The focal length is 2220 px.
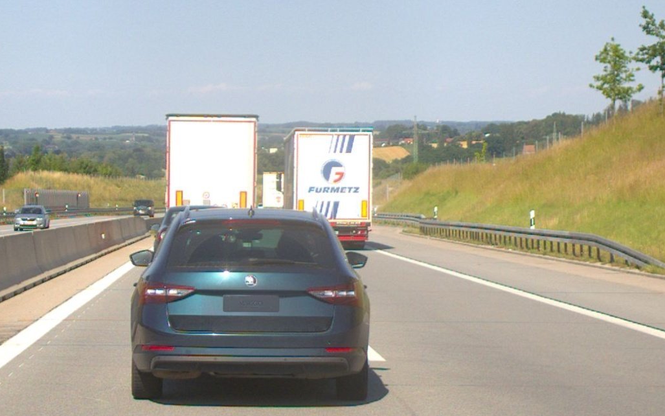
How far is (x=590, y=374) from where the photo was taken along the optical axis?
775 inches

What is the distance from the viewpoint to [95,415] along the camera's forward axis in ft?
51.0

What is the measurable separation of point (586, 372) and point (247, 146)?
4235 cm

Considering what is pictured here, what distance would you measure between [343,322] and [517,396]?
10.4 ft

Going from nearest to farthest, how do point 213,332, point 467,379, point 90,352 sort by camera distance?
1. point 213,332
2. point 467,379
3. point 90,352

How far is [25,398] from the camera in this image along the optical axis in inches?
658

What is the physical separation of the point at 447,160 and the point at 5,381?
175 feet

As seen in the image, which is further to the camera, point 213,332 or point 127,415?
point 127,415

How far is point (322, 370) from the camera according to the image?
573 inches

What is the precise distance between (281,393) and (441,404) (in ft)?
7.07

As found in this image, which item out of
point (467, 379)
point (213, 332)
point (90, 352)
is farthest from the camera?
point (90, 352)

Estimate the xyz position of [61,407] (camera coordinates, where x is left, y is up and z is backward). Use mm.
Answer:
(1796, -1310, -14627)

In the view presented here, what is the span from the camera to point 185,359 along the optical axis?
14.4 metres

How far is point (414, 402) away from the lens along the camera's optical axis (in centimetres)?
1678

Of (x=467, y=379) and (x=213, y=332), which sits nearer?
(x=213, y=332)

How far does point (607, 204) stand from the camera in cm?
7718

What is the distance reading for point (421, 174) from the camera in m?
71.7

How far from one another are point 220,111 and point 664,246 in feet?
43.4

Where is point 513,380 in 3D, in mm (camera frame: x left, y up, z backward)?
(-1525, -1444, -18807)

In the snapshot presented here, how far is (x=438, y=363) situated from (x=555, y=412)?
4779 mm

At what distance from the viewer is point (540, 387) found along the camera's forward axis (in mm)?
18201

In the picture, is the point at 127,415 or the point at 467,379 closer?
the point at 127,415

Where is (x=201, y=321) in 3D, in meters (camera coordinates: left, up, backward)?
(0.86, -0.74, -14.54)
